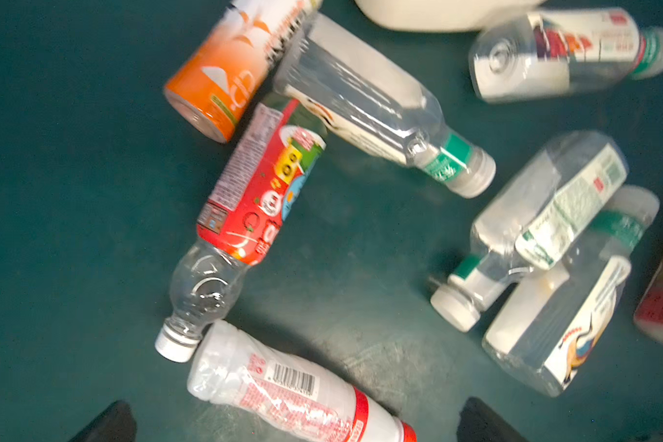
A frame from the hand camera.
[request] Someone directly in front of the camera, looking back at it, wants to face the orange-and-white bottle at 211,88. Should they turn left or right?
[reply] right
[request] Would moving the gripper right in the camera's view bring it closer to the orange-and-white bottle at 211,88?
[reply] no
